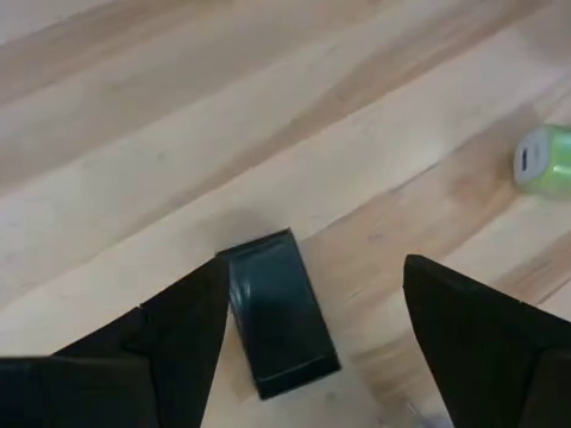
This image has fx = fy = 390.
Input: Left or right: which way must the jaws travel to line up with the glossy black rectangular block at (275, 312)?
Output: left
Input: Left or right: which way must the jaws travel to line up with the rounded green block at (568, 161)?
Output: right
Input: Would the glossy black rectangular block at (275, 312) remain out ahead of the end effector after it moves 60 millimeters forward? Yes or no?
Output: no
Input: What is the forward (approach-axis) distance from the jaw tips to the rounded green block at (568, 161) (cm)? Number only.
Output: 8.3
